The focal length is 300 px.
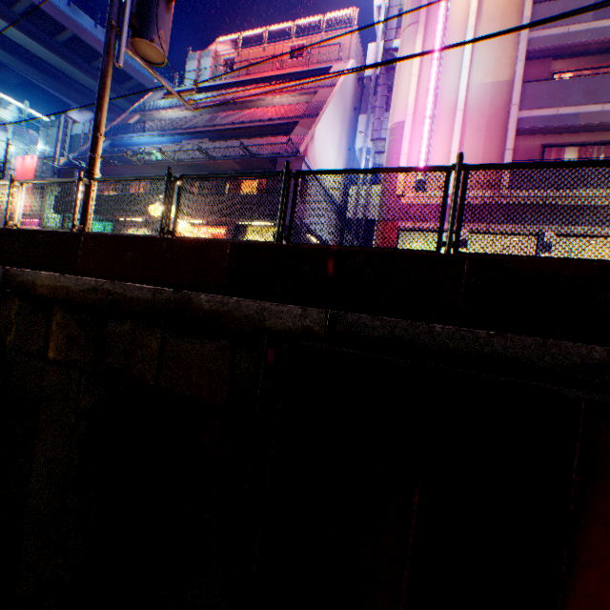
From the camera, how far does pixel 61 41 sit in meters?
32.0

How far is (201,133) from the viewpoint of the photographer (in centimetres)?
1950

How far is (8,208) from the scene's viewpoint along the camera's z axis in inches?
271

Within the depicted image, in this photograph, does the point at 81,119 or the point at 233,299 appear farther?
the point at 81,119

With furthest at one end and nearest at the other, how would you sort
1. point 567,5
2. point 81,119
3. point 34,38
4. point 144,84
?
1. point 81,119
2. point 144,84
3. point 34,38
4. point 567,5

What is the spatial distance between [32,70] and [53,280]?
4879cm

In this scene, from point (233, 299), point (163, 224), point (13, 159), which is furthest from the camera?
point (13, 159)

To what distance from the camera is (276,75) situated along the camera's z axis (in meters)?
22.2

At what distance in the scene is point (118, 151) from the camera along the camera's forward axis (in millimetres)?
20250

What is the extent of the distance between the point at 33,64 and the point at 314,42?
116ft

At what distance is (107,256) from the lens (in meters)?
5.07

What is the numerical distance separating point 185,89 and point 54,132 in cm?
1128

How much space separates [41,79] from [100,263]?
50.0 metres

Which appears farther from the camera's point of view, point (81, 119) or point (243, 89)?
point (81, 119)

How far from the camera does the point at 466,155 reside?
41.9 feet

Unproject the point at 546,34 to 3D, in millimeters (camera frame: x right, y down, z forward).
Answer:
(9382, -10493, 11844)

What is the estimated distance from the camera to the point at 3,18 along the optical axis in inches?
1132

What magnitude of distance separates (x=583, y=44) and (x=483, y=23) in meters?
3.83

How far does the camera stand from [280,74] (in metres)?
22.1

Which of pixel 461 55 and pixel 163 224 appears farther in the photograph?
pixel 461 55

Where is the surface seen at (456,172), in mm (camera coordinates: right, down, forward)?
(1821, -1602, 3676)

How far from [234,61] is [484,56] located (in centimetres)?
2070

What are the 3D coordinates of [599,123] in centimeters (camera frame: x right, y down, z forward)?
(1076, -664, 1116)
